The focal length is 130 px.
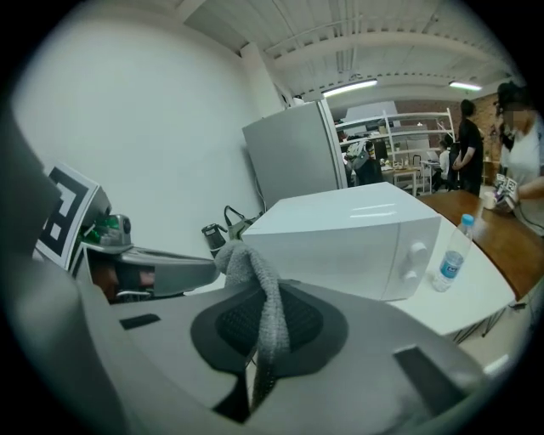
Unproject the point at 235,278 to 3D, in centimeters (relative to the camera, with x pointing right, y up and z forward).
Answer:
(-3.3, -5.4, 10.4)

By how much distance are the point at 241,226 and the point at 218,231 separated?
0.127 meters

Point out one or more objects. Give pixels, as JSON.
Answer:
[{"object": "water bottle", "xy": [453, 254]}, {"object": "grey cloth", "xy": [255, 263]}, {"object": "grey refrigerator", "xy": [294, 161]}, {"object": "white microwave", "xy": [358, 238]}]

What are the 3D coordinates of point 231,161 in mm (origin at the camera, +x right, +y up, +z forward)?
(-241, 321, 700)

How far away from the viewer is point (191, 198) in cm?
53.8

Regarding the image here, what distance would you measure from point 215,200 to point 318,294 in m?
0.659

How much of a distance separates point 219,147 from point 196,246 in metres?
0.540

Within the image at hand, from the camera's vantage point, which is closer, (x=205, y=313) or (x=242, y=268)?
(x=205, y=313)

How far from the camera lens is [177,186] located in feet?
1.597

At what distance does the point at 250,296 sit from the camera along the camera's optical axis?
0.074 metres

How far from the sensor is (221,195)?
656 millimetres

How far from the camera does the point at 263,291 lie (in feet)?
0.283

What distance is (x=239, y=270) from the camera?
10.3 cm

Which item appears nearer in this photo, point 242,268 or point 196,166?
point 242,268

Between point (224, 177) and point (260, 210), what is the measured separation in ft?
1.033

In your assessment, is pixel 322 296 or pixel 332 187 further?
pixel 332 187

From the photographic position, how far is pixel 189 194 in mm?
533

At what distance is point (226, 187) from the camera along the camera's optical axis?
2.228 feet
